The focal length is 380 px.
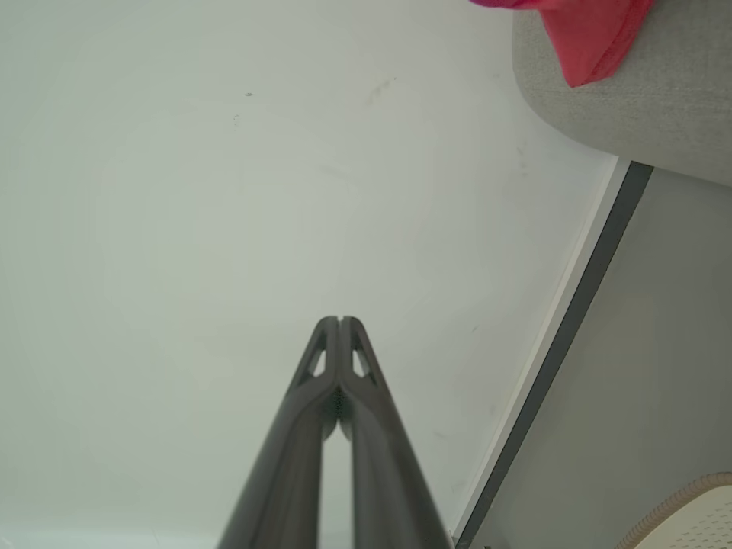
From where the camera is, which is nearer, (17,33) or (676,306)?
(17,33)

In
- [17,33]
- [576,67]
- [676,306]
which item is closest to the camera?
[576,67]

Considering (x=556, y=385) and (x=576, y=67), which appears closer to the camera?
(x=576, y=67)

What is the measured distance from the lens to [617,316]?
2.046ft

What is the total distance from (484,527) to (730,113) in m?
1.035

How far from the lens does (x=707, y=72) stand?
0.593ft

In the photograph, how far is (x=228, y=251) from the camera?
565 mm

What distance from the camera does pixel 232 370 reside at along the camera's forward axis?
0.656m

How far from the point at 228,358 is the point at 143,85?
43.0 centimetres

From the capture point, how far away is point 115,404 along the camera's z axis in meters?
0.663

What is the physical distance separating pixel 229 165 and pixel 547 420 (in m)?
0.752

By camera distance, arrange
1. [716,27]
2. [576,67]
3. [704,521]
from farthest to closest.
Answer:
[704,521] → [576,67] → [716,27]

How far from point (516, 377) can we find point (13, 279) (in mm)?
889

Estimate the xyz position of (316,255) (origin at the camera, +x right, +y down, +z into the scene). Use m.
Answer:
(-0.080, -0.029, 0.583)

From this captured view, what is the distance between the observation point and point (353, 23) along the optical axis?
18.28 inches

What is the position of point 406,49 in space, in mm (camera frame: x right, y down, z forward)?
(47, -278, 482)

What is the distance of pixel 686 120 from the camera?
206 mm

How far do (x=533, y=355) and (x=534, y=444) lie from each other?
0.228 metres

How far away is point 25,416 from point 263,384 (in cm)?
48.1

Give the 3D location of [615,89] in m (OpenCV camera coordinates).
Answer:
(0.153, -0.114, 0.241)

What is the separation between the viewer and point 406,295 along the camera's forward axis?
0.625 meters

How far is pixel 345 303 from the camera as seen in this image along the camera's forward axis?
0.620m

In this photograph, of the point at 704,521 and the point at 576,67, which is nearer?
the point at 576,67
